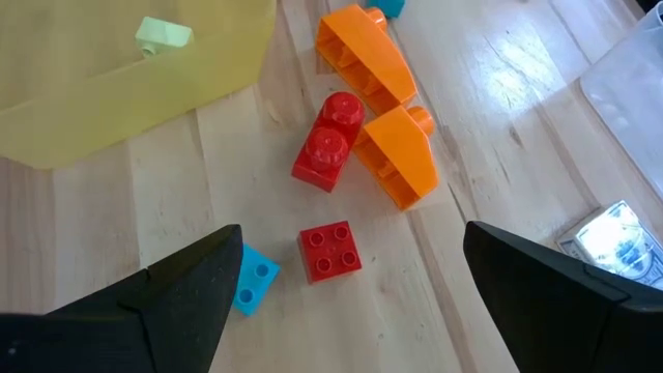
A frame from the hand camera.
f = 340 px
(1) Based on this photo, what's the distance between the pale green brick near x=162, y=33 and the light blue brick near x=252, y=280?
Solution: Approximately 17.4 cm.
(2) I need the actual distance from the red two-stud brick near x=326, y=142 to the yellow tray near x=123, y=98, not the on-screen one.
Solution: About 12.1 cm apart.
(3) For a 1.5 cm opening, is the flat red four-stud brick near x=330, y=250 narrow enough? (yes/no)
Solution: No
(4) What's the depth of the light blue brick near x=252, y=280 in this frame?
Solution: Roughly 19.1 cm from the viewpoint.
